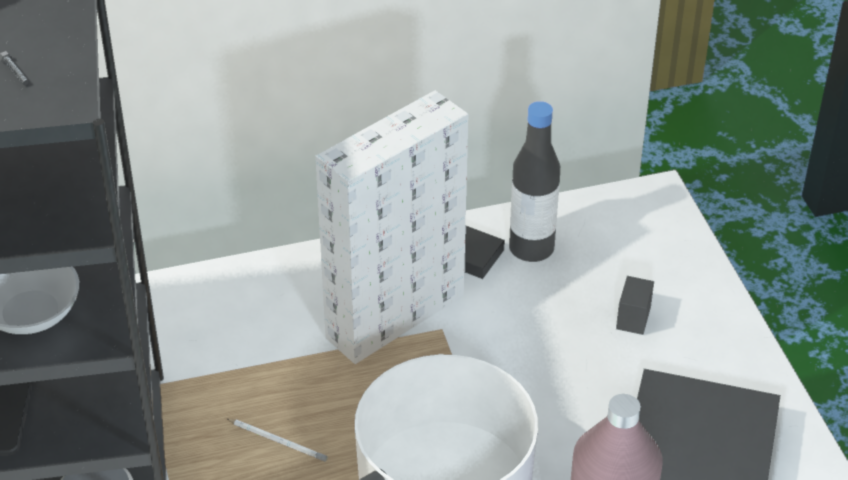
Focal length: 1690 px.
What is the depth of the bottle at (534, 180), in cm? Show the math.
Actual size ≈ 5.9 cm
Opposite edges: (512, 179), (559, 183)
Size in pixels = √((559 - 512)² + (183 - 179)²) = 47 px
Depth = focal length × actual size / size in pixels = 1690 × 5.9 / 47 = 212.1 cm
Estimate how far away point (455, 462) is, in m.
1.951
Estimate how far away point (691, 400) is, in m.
1.971
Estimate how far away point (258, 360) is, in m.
2.070
